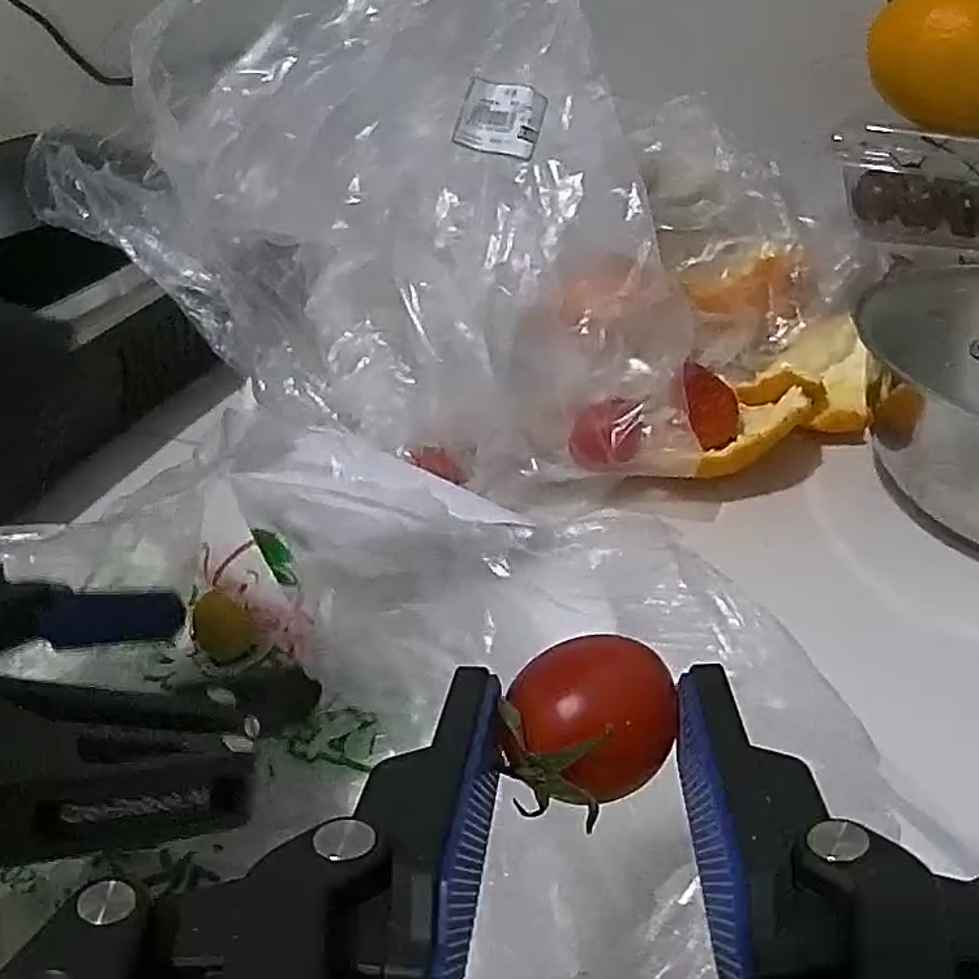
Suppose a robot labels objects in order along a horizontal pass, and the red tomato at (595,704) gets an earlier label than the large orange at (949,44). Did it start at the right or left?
left
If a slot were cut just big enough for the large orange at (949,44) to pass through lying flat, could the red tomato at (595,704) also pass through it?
yes
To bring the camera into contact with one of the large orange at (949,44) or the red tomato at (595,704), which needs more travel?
the large orange
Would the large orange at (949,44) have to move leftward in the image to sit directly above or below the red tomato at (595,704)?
yes
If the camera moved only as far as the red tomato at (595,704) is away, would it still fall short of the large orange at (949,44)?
yes
